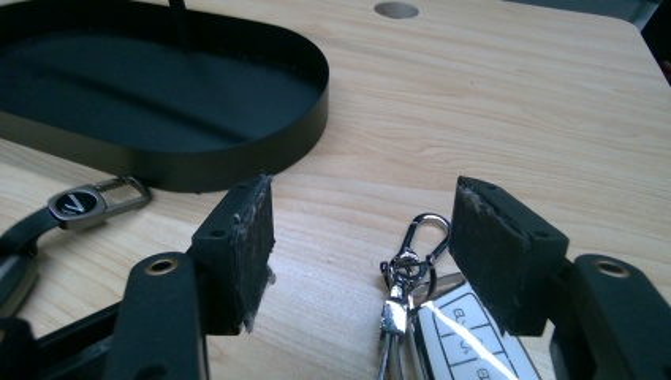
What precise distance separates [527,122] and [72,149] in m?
0.293

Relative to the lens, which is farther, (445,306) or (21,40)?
(21,40)

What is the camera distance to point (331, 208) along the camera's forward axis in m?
0.187

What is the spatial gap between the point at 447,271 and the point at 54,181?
0.717 feet

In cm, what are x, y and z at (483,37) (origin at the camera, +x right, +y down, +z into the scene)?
(14.8, -15.2, 34.2)

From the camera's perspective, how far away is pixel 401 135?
0.231 metres

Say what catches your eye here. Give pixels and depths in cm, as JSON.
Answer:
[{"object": "key fob", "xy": [462, 336], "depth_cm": 12.7}]

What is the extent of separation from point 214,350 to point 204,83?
0.199 m

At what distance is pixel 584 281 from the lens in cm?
6.2

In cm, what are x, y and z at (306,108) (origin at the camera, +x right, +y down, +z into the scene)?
(-2.0, -5.8, 24.5)

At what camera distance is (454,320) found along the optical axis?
13.1cm

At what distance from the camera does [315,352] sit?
0.449 feet

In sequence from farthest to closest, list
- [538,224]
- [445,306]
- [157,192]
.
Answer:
[157,192] > [445,306] > [538,224]

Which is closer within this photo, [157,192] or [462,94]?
[157,192]

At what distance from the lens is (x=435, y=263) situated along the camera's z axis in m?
0.164

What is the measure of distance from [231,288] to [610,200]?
0.221 m

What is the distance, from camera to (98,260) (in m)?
0.161

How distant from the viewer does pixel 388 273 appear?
0.498 ft
